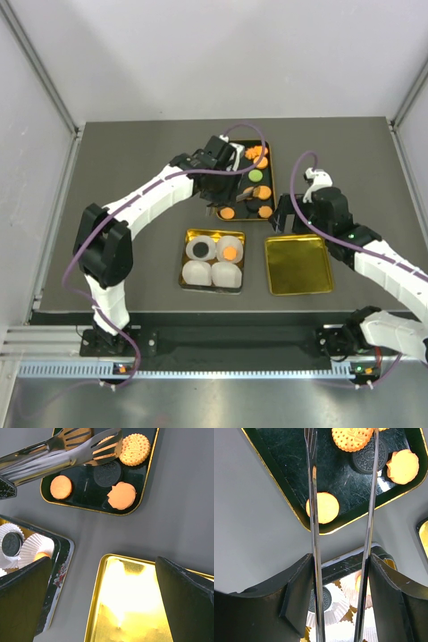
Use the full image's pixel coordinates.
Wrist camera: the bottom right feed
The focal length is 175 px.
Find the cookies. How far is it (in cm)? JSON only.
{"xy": [351, 437], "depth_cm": 19.6}
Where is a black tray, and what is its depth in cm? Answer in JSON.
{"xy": [283, 477], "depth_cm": 22.0}
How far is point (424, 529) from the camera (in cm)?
27.4
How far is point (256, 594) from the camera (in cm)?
6.3
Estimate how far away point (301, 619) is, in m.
0.102
